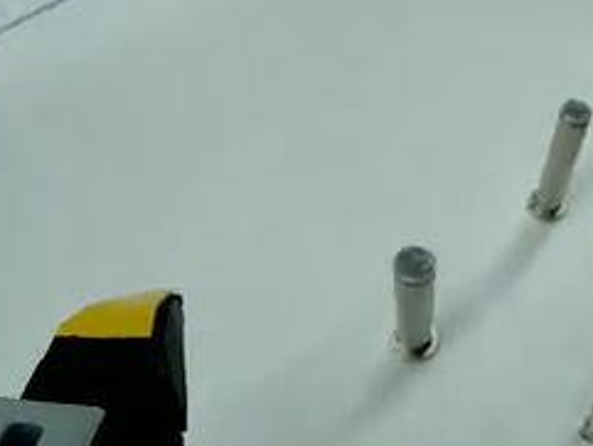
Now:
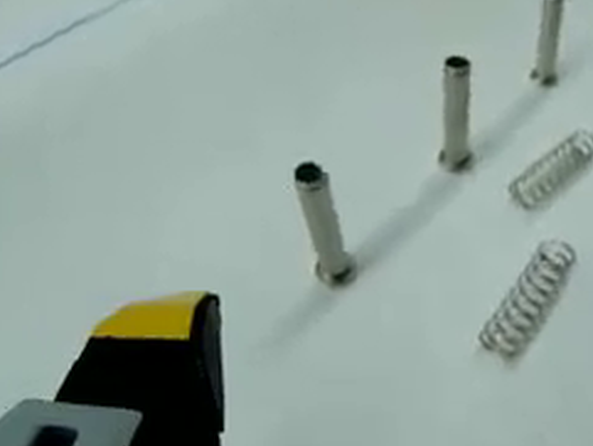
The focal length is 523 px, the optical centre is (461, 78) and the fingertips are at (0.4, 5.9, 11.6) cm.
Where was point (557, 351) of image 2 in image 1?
out of view
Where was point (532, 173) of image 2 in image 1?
out of view
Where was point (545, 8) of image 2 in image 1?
out of view
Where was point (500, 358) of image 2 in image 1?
out of view
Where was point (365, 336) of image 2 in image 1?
[452, 417]
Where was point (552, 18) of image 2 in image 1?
out of view
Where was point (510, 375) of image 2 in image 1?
out of view
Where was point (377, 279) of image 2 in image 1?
[463, 351]
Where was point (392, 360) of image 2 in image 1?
out of view
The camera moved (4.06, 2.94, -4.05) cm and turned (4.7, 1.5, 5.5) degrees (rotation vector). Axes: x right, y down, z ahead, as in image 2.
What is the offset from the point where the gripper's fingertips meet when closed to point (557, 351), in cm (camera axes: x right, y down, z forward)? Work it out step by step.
Same point in image 1: out of view, so can't triangulate
Depth by eye ≈ 17.1 cm
Right of the camera ≈ 3.5 cm
Down from the camera ≈ 10.0 cm
From the fingertips = (right, down, depth) - fingertips = (3.5, 10.0, 17.1) - (0.4, 5.9, 11.6) = (3.1, 4.1, 5.5) cm
Between the fingers? no
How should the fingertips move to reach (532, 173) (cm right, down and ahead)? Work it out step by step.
Same point in image 1: out of view, so can't triangulate
Depth by eye ≈ 23.6 cm
Right of the camera = (x - centre x) * depth / focal length = (532 - 461) * 23.6 / 523 = 3.2 cm
Down from the camera = (y - centre y) * depth / focal length = (173 - 78) * 23.6 / 523 = 4.3 cm
From the fingertips = (right, down, depth) - fingertips = (3.2, 4.3, 23.6) - (0.4, 5.9, 11.6) = (2.8, -1.6, 12.0) cm
Between the fingers? no
